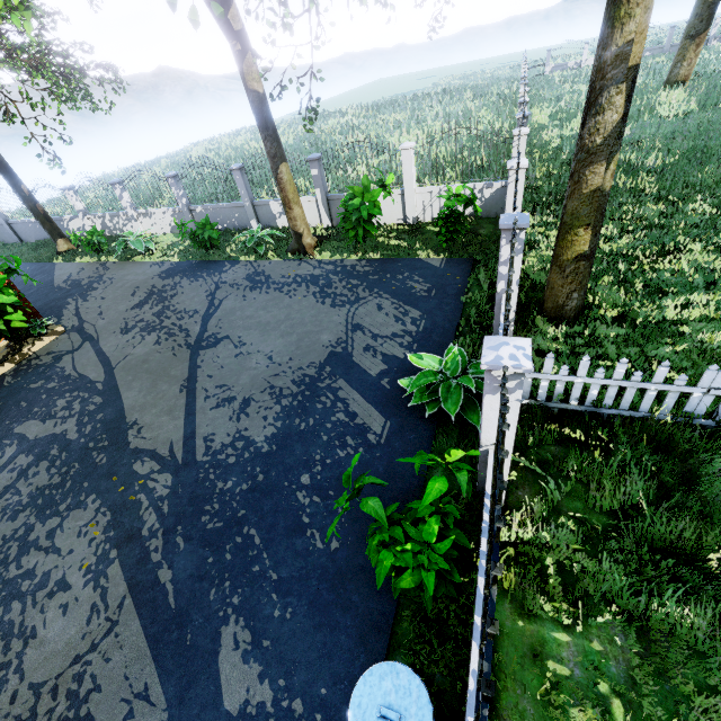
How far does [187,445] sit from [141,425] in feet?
4.61

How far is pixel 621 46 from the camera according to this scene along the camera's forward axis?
4.71m

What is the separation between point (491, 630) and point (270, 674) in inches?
138

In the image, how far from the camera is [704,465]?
4.68 metres

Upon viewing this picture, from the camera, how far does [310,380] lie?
24.4 feet

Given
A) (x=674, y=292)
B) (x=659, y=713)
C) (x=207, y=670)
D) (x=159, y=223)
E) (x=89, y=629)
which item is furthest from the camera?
(x=159, y=223)

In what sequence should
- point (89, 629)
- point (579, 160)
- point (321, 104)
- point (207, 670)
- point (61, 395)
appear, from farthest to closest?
point (321, 104)
point (61, 395)
point (579, 160)
point (89, 629)
point (207, 670)

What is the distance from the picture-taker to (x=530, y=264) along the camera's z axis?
8.72 m

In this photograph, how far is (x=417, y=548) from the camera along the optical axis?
139 inches

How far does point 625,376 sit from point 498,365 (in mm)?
4420

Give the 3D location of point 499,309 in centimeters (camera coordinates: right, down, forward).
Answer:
(254, -94, 659)

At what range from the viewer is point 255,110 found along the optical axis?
33.0 ft

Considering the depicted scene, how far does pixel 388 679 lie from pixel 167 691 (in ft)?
8.84

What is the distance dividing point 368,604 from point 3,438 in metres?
8.47

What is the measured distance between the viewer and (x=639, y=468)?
496 centimetres

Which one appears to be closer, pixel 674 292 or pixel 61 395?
pixel 674 292

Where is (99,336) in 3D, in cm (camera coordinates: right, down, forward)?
(-756, -70, 1045)

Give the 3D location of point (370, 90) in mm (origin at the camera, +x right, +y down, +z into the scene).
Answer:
(1793, -50520, 67500)

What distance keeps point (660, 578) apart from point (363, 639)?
3.32 m

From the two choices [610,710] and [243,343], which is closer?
[610,710]

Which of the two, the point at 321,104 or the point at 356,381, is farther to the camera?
the point at 321,104

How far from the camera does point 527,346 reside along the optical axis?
337cm

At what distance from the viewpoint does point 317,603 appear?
4.32 m
